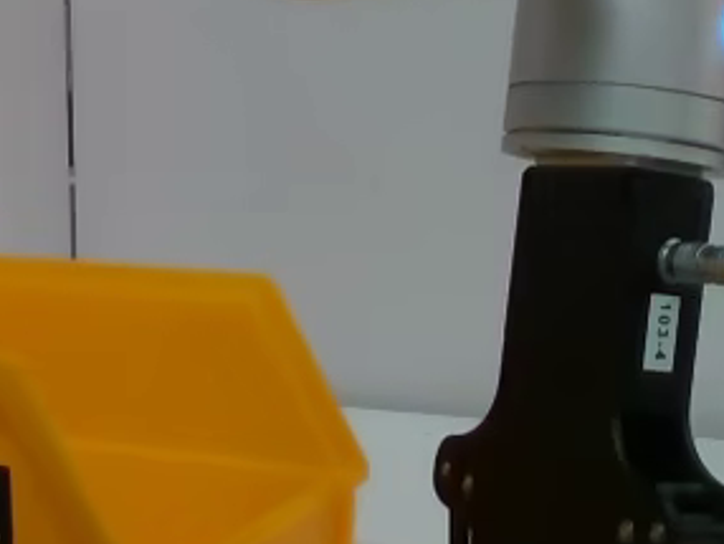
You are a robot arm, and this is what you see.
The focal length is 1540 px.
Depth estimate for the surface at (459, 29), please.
Somewhere near 0.793m.
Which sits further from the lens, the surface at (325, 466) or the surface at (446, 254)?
Probably the surface at (446, 254).
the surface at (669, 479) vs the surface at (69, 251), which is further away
I think the surface at (69, 251).
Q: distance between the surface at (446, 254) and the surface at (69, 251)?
About 0.218m.
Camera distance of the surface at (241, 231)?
About 0.845m.
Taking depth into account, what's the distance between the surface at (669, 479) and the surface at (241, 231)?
I'd say 0.545m.
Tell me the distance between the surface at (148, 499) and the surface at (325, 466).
0.063m or so.
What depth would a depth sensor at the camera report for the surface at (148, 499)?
I'd say 0.506m.
